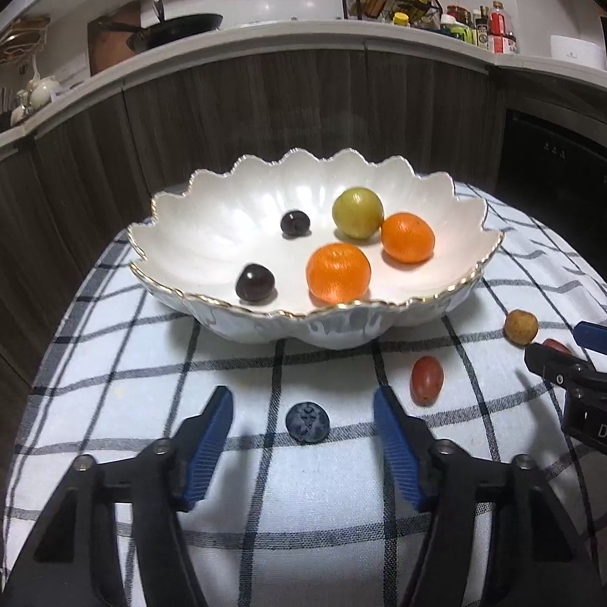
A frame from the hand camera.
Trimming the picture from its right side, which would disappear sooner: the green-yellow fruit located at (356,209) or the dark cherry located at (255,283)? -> the green-yellow fruit
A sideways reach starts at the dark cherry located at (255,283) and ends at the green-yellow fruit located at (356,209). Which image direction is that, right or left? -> right
